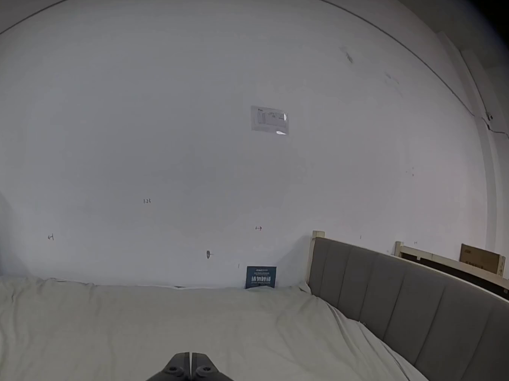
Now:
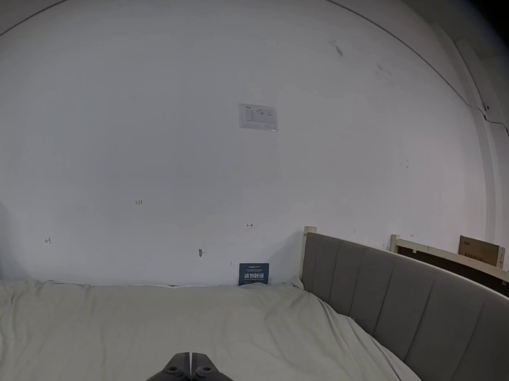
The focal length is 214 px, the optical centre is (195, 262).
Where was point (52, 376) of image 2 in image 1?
[57, 380]
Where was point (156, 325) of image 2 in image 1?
[165, 327]
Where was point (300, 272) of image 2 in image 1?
[307, 277]
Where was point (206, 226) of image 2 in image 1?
[214, 228]
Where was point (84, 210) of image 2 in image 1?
[90, 206]
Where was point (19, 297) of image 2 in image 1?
[19, 294]
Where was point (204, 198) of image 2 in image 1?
[213, 199]
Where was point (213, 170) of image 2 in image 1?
[223, 171]
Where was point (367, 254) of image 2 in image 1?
[378, 260]
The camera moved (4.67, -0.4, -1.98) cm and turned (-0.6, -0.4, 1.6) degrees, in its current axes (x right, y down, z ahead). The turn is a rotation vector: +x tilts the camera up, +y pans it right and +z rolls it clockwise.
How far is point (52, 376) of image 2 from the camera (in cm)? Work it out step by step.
Match in image 1: (57, 380)
Lens distortion: too large to triangulate
Depth ≈ 42.3 cm
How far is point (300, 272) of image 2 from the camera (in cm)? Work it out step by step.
Match in image 1: (307, 277)
Lens distortion: too large to triangulate
Depth ≈ 110.7 cm
